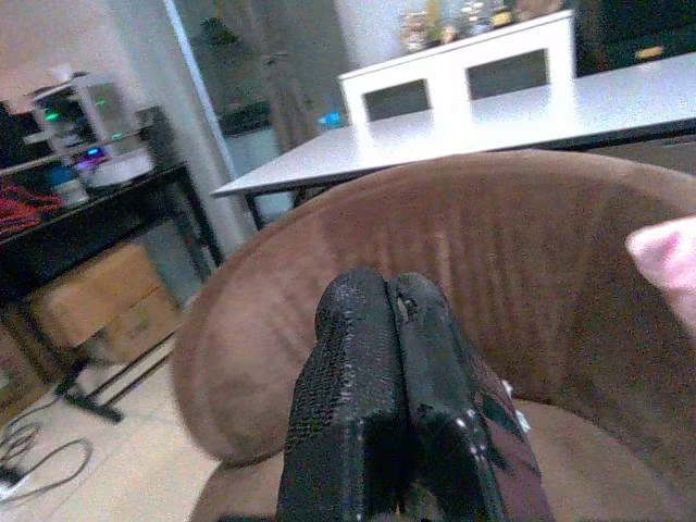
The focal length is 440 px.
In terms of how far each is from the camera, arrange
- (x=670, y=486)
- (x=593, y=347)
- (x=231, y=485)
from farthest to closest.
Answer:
(x=231, y=485), (x=593, y=347), (x=670, y=486)

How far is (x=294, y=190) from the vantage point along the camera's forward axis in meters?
1.038

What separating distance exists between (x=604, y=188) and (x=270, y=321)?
0.523 m

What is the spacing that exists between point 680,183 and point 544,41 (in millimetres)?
824

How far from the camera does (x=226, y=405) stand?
0.675 metres

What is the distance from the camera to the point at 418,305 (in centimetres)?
7.5

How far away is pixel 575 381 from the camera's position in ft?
1.999

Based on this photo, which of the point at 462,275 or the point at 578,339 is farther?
the point at 462,275

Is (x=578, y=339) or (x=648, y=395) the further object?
(x=578, y=339)

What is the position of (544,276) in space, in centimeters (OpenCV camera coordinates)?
(26.9, 2.3, 61.6)

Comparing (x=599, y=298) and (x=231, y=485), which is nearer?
(x=599, y=298)

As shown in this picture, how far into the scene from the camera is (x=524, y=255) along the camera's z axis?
0.633 metres

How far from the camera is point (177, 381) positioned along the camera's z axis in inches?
27.00

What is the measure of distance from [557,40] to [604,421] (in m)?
1.016

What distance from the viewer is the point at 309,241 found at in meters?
0.767

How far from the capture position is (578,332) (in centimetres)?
59.0

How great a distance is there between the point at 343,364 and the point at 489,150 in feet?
2.553

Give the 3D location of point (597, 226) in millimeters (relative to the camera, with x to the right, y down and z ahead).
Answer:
(318, -44, 569)

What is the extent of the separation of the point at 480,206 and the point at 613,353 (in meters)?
0.271

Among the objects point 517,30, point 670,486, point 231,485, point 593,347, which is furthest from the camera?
point 517,30

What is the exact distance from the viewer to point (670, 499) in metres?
0.501

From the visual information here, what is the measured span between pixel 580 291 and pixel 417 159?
1.299 ft

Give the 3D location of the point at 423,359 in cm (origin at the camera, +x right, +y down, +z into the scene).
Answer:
(1.1, 1.4, 6.4)
